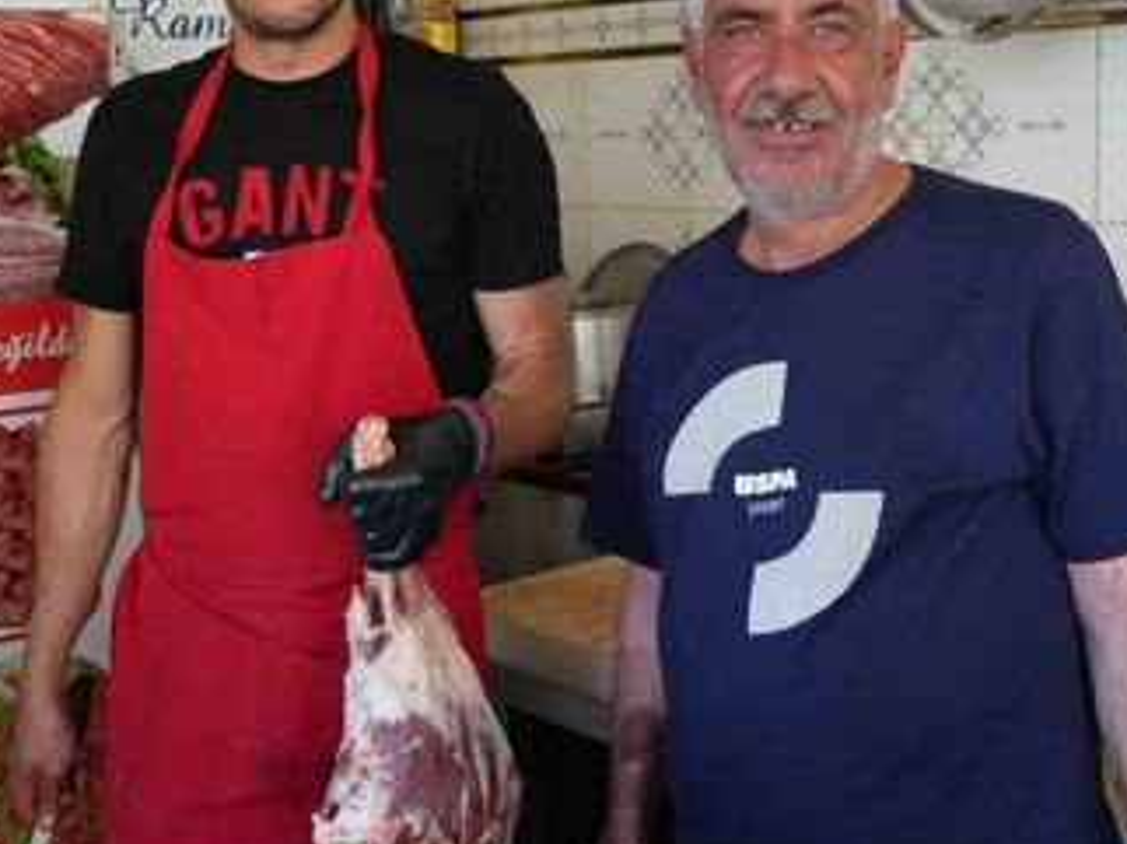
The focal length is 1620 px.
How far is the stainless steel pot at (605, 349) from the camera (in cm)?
322.5
